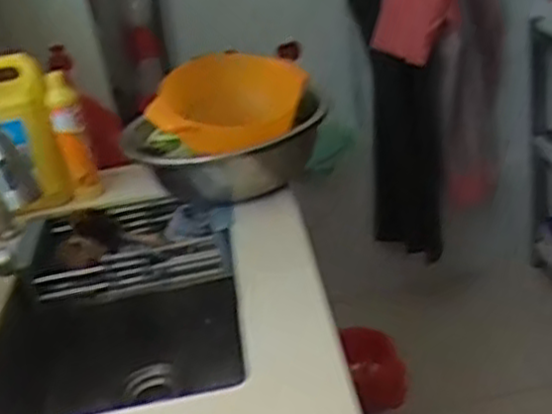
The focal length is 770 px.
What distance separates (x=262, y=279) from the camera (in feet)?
3.34

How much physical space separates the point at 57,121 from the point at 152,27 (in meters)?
0.49

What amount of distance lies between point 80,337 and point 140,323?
10.5 centimetres

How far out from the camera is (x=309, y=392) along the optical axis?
81.6 cm

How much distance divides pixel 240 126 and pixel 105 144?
0.51 m

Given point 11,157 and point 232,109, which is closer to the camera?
point 11,157

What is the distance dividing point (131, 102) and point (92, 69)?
197mm

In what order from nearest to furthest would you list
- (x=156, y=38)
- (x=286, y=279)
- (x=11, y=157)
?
(x=11, y=157)
(x=286, y=279)
(x=156, y=38)

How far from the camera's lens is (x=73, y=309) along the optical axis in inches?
51.14

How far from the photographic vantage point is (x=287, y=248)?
3.574 feet

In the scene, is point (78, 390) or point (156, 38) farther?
point (156, 38)

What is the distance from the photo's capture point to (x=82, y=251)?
1.26m

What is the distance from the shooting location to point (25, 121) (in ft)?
4.25

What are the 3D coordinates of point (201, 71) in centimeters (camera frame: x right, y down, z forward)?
(-12.6, -23.0, 131.2)

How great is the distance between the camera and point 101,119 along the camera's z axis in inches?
67.79

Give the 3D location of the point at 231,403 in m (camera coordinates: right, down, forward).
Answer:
(-0.049, 0.215, 0.841)

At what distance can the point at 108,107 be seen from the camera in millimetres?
1709

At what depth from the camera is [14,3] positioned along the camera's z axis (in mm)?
1636

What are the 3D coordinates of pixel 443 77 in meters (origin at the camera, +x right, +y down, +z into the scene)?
(0.367, -0.284, 1.671)

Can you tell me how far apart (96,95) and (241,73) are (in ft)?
1.83

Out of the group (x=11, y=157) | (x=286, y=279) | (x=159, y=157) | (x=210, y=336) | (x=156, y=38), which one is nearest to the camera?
(x=11, y=157)

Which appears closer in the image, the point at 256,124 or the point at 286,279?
the point at 286,279

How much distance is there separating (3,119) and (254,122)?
42.7 centimetres
